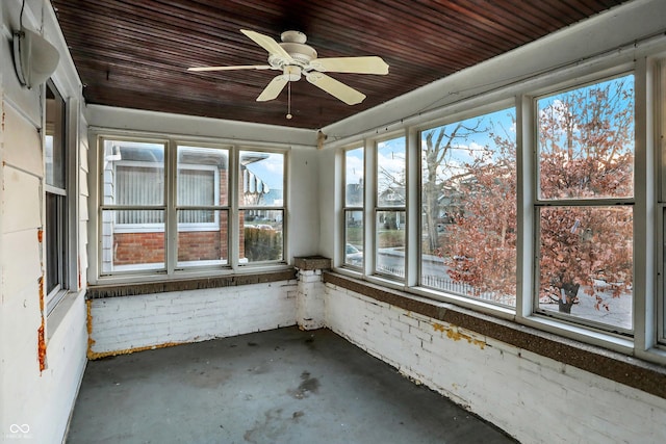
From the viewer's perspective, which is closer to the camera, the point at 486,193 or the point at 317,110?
the point at 486,193

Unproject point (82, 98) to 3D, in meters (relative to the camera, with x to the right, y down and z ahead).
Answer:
(-2.42, -1.20, 3.57)

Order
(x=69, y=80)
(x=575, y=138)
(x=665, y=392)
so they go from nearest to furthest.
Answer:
(x=665, y=392)
(x=575, y=138)
(x=69, y=80)

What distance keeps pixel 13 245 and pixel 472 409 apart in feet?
10.0

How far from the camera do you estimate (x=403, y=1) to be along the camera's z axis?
2.00 meters

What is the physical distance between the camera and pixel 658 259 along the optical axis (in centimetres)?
197

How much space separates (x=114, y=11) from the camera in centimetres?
212

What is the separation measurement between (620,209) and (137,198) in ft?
14.7

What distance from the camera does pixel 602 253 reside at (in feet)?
7.27

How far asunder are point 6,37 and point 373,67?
1.61 metres

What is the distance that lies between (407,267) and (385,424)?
1405 millimetres

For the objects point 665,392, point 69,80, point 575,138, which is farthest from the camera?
point 69,80

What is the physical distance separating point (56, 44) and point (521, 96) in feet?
10.1

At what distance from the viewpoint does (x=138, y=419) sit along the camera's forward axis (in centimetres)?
280

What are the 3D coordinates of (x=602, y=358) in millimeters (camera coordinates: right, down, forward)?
(1495, 758, 2051)

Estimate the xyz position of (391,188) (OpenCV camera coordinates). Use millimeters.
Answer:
(630, -357, 3955)

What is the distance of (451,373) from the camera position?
305 centimetres

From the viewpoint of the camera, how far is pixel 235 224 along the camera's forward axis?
471cm

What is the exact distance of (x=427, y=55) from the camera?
2.70 metres

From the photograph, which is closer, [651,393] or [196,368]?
[651,393]

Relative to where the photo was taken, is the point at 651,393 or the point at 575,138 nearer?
the point at 651,393

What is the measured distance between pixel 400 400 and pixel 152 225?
10.9 ft

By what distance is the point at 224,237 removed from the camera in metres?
4.73
